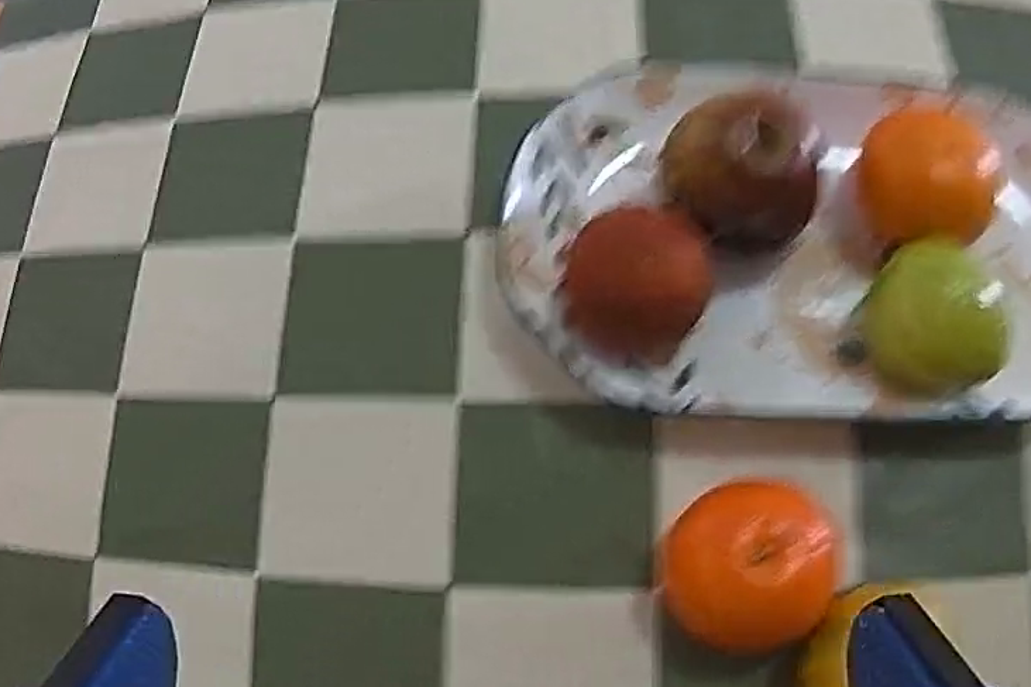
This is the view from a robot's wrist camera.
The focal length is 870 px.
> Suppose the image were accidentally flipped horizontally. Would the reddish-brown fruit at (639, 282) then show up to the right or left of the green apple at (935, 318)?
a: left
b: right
b: right
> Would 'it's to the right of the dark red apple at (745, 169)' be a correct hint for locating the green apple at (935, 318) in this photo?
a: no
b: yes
b: yes
